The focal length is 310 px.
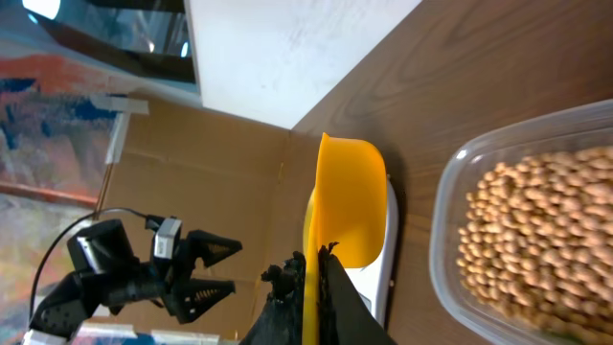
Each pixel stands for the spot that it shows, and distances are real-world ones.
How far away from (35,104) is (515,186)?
137.1 centimetres

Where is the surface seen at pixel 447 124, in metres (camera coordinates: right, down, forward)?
(0.158, -0.051, 0.339)

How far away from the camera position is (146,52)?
0.980 metres

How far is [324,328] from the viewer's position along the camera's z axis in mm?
63

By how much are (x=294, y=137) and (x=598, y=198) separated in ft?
3.219

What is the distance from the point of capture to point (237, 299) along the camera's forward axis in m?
1.127

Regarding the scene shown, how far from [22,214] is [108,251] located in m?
0.862

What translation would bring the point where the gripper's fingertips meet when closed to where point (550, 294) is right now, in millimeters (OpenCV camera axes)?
(126, 28, 62)

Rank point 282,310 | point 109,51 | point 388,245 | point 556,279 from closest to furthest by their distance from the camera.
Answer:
point 282,310, point 556,279, point 388,245, point 109,51

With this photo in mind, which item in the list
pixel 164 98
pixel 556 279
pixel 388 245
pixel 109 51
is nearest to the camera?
pixel 556 279

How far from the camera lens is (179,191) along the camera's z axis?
111.7 cm

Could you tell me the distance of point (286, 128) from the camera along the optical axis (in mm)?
1234

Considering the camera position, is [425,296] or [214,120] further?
[214,120]

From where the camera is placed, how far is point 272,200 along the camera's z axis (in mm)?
1196

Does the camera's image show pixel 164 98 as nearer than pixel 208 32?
No

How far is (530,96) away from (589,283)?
0.162 m

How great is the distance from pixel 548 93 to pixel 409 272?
0.216m

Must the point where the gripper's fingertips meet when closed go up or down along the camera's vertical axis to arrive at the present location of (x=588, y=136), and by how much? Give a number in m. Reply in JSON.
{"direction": "up", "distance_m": 0.051}

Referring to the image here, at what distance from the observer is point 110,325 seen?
1019mm

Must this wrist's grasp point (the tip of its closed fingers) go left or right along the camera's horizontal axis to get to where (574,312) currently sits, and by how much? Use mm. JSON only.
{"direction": "right", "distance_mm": 131}

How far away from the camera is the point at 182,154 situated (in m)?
1.134

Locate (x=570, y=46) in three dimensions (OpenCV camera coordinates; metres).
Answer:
(0.197, -0.092, 0.228)

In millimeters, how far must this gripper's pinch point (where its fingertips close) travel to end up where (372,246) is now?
46

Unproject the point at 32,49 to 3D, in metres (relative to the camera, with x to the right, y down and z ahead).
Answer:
(-0.938, -0.420, 1.065)

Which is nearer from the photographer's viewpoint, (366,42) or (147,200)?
(366,42)

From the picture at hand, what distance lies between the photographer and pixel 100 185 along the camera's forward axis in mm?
1064

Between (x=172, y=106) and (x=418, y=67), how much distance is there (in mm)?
968
